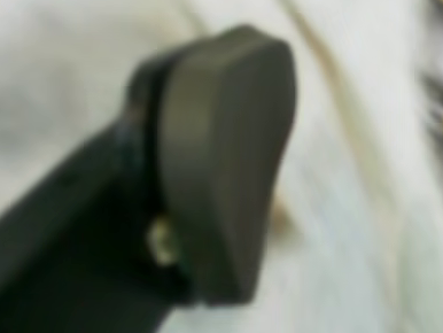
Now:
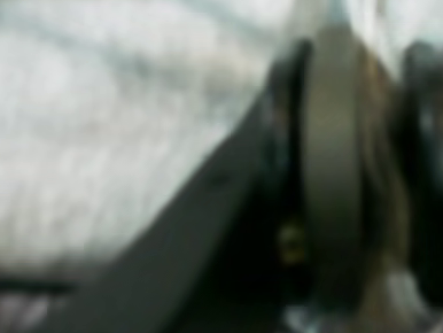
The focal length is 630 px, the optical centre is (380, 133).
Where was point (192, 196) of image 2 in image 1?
on the gripper
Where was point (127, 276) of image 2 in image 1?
on the gripper
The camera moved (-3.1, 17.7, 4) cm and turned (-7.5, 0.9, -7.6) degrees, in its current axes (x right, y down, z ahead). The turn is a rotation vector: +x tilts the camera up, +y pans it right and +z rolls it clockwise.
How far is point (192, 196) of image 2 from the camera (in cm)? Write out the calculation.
In image 1: it moves with the camera, so can't triangulate
Estimated depth ~ 8.1 cm
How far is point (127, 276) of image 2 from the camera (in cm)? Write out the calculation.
In image 1: it moves with the camera, so can't triangulate
Estimated depth ~ 6.8 cm
